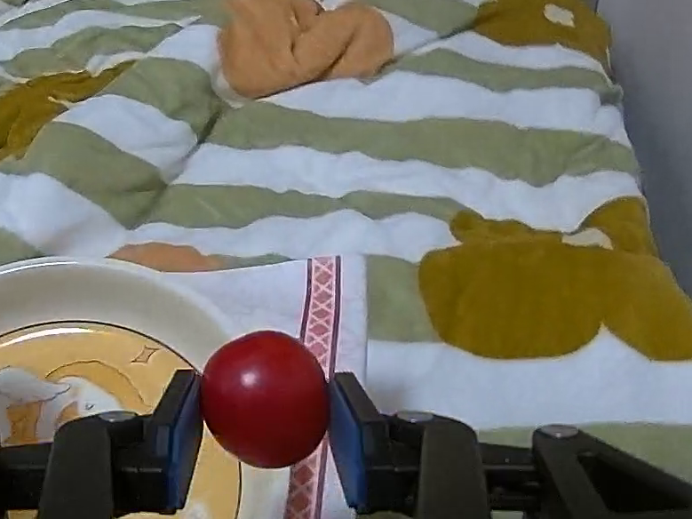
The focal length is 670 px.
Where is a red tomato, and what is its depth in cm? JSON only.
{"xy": [263, 387], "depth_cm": 13.4}
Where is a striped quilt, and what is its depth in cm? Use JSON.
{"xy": [75, 78], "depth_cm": 78.2}
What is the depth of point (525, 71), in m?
0.749
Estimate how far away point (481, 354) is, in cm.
42.2
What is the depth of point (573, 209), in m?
0.586
